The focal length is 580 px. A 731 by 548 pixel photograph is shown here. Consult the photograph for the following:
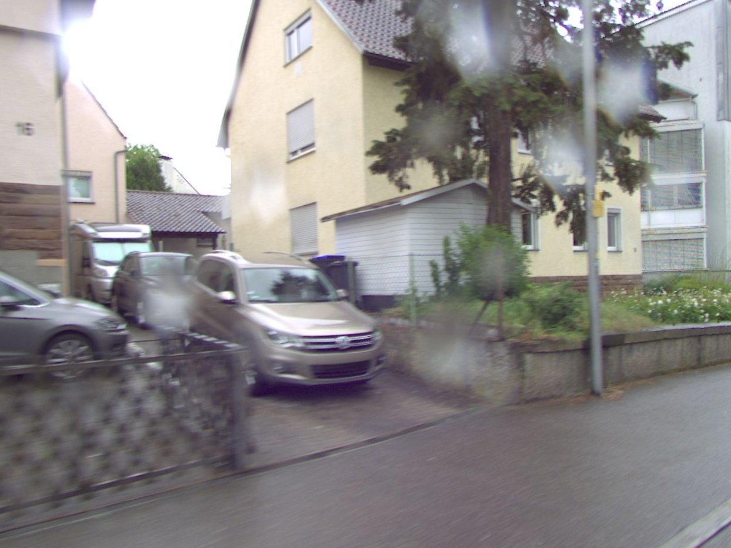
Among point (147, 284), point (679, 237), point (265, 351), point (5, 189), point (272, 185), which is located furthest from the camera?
point (679, 237)

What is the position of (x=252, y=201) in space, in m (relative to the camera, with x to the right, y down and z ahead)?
(-3.96, -2.43, 20.25)

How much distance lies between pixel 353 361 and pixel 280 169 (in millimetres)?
12568

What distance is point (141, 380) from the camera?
741cm

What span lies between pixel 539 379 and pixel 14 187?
31.2 ft

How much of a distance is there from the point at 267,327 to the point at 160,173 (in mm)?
47768

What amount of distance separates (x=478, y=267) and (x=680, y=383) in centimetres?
357

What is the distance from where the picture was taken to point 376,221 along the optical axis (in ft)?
36.3

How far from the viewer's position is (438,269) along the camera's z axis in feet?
34.6

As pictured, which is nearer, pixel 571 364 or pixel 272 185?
pixel 571 364

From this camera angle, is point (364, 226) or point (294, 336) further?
point (364, 226)

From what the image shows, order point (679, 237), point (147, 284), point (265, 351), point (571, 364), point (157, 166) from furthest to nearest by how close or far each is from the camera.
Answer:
point (157, 166)
point (679, 237)
point (147, 284)
point (571, 364)
point (265, 351)

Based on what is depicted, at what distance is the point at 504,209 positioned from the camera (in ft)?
34.5

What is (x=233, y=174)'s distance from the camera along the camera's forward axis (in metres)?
21.6

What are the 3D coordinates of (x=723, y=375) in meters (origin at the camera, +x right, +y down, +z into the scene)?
(5.92, 1.63, 10.09)

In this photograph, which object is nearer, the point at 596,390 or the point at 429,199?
the point at 596,390

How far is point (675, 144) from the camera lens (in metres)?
31.1

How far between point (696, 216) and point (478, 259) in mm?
26938

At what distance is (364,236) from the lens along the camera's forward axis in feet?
37.2

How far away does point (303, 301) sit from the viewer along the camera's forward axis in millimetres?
7569

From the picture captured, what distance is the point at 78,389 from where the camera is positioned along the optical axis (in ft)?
22.3

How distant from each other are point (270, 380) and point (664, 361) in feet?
22.0

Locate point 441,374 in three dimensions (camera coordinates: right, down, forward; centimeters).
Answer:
(103, 131, 798)
